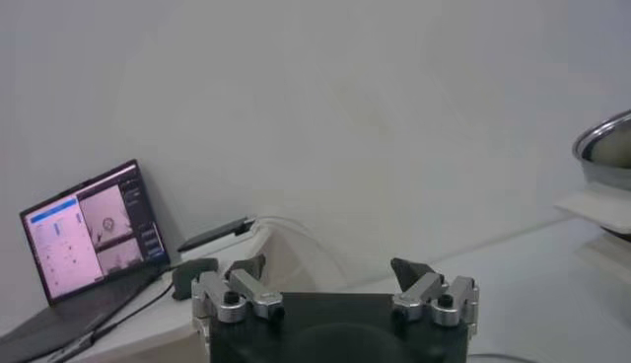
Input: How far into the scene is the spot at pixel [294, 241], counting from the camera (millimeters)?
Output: ~738 mm
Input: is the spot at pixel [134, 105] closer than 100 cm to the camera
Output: Yes
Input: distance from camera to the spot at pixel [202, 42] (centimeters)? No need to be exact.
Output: ~68 cm
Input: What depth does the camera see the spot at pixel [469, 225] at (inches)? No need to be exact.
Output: ~26 in
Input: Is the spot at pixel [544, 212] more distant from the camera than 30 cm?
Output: Yes
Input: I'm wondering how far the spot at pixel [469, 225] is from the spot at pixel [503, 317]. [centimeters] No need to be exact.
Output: ~23 cm
